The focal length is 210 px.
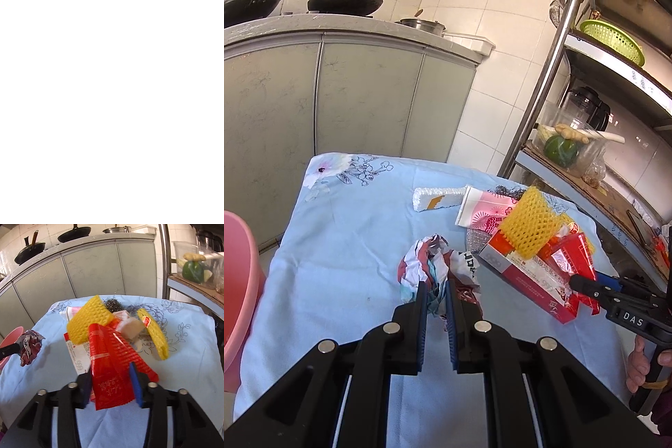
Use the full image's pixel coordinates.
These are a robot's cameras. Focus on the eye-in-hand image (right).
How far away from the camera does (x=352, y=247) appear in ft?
0.662

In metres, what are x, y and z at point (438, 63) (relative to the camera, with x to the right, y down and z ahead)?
(-0.026, -0.665, 0.693)

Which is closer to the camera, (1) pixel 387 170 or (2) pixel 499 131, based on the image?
(1) pixel 387 170

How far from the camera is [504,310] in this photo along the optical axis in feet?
0.662

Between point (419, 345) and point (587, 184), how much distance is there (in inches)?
25.51

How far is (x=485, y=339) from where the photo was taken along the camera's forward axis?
2.80 inches

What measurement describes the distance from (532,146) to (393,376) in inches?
24.91

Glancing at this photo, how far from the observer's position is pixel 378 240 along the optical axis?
22.0 centimetres

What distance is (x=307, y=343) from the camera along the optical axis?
11.8cm

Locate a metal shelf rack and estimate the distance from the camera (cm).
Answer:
(542,86), 43.9 cm

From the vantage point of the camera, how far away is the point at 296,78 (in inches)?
13.92

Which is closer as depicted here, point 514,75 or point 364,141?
point 364,141

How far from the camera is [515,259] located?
216 mm

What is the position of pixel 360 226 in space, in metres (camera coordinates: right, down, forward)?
(-0.098, 0.003, 0.224)

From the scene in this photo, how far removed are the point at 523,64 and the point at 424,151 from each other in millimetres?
674

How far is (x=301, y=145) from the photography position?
1.646ft

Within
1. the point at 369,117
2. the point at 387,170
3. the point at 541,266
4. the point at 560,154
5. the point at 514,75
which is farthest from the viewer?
the point at 514,75

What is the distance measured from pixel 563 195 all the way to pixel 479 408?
1.803 feet
